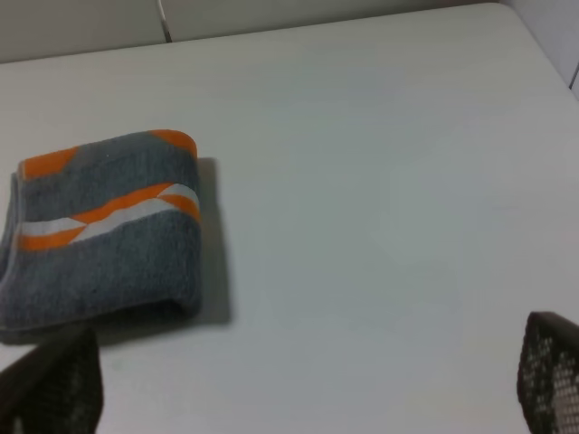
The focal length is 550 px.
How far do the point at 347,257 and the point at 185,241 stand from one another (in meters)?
0.128

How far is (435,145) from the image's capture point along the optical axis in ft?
1.668

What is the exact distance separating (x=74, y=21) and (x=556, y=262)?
0.517 m

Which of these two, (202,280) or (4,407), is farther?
(202,280)

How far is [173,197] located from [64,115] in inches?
7.60

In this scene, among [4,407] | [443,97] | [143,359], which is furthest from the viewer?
[443,97]

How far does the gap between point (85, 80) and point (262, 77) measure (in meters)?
0.188

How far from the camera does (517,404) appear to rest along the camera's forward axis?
1.195ft

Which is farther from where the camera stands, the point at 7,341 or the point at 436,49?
the point at 436,49

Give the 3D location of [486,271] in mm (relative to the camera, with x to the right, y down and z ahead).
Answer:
(149, 41, 425)

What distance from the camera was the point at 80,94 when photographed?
574 mm

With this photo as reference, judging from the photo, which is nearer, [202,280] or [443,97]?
[202,280]

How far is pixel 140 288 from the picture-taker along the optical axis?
0.391m

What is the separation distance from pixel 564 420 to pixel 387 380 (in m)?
0.275

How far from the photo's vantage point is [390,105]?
0.544 metres

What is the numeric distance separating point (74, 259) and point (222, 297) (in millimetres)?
114

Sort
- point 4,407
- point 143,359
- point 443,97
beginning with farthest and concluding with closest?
point 443,97 → point 143,359 → point 4,407

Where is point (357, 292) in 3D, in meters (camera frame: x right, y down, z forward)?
(0.050, 0.057, 0.418)

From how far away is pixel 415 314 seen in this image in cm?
40.5

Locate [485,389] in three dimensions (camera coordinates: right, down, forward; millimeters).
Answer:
(129, 114, 370)

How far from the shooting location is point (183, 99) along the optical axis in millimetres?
562

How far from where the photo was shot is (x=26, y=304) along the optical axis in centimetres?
39.9

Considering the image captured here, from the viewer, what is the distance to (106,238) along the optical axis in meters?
0.425
